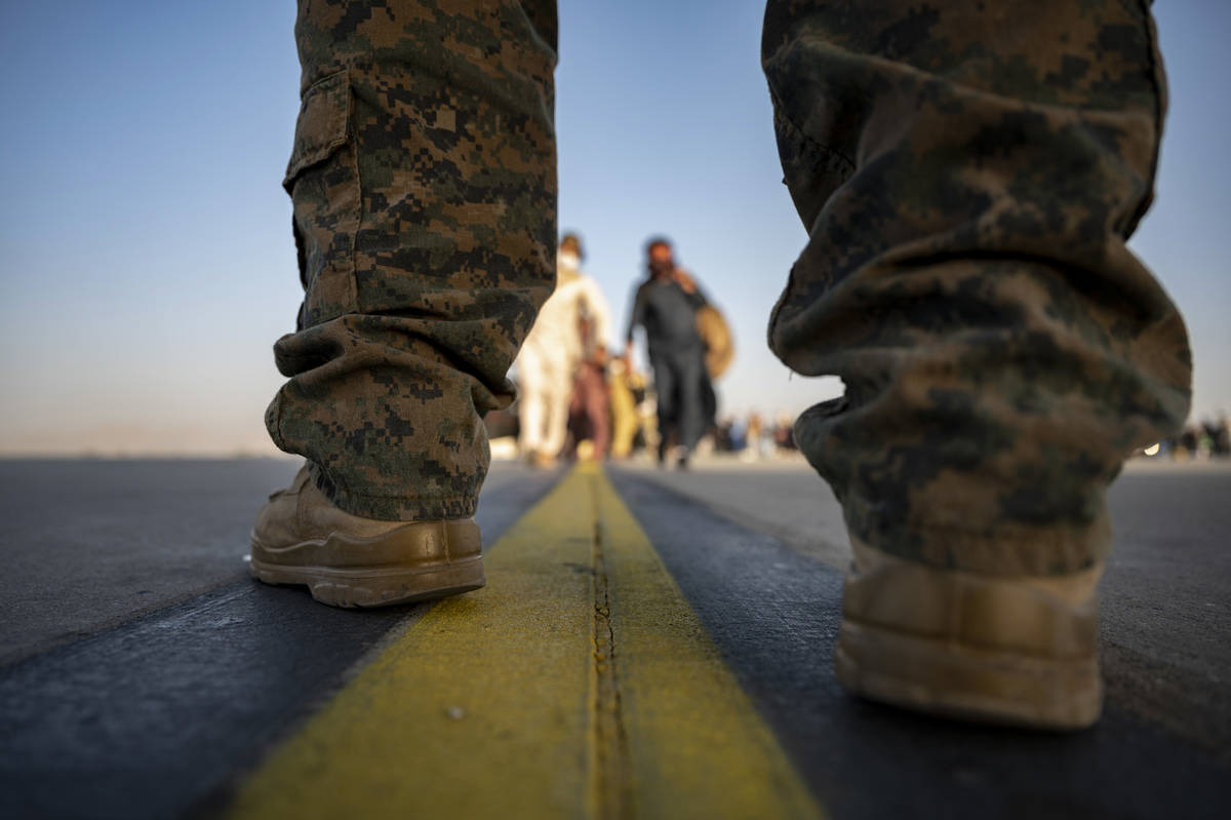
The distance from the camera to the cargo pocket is 45.8cm.
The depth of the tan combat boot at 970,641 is 28.0cm.
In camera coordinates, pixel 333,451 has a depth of 44.5cm.
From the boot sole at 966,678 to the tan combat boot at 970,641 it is 1.2cm.
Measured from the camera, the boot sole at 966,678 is 27.8cm away.
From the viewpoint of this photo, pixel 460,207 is 46.0cm away.
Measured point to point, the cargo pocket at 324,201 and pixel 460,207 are 7.3cm apart.
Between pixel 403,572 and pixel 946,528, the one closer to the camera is pixel 946,528.
